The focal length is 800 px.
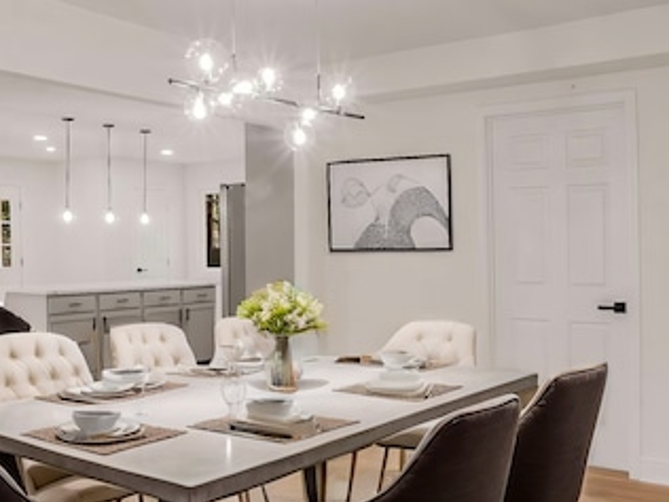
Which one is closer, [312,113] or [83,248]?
[312,113]

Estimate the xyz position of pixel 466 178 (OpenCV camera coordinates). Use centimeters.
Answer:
(83, -46, 514)

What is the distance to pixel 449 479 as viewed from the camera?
189cm

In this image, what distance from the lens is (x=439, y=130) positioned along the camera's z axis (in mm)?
5247

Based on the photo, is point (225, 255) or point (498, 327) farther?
point (225, 255)

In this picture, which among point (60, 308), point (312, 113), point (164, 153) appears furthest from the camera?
point (164, 153)

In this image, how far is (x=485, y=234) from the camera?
5.07m

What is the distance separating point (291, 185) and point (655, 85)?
2802 mm

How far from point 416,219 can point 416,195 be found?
153mm

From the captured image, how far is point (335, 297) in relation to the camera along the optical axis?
5.65 meters

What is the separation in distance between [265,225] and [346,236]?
1.17 m

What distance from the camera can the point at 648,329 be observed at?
458cm

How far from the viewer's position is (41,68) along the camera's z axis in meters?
3.76

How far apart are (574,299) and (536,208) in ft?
1.92

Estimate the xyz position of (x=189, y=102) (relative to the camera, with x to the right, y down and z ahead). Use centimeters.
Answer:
(-54, -54, 290)

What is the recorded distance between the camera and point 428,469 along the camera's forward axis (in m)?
1.86

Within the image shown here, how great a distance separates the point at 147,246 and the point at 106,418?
861 centimetres

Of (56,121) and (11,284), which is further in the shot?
(11,284)

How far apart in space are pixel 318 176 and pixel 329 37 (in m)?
1.30

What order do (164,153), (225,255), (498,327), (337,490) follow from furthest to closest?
(164,153) > (225,255) > (498,327) > (337,490)

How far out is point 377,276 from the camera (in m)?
5.48

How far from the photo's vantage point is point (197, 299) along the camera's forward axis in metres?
7.96

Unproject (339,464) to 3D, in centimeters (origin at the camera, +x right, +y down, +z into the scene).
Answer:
(2, 128, 480)
